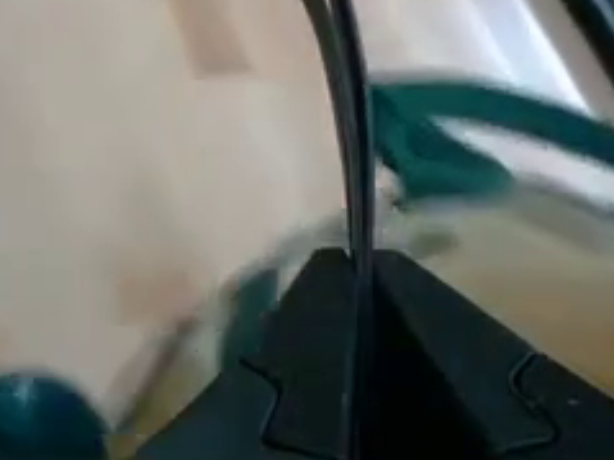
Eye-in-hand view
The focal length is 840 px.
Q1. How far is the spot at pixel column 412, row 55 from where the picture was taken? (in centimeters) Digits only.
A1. 38.6

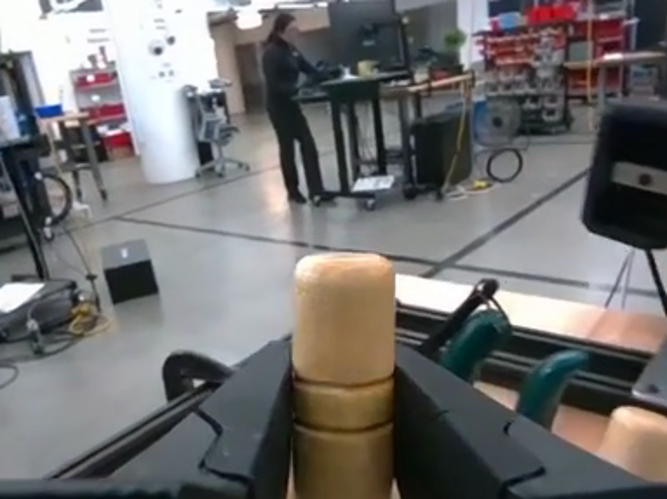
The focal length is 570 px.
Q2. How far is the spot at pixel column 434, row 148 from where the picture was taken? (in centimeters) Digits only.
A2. 435.6

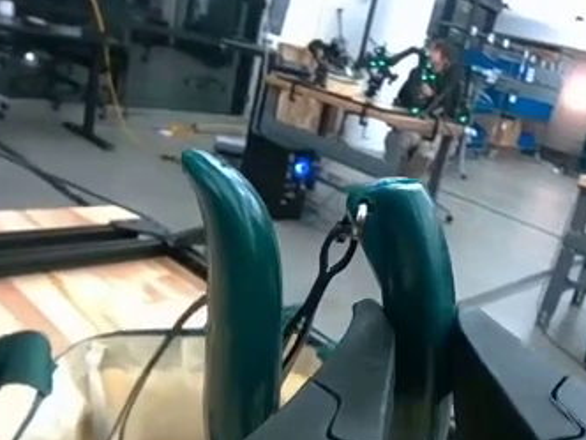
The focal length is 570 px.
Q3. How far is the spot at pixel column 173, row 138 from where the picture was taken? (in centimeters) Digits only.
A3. 520.0

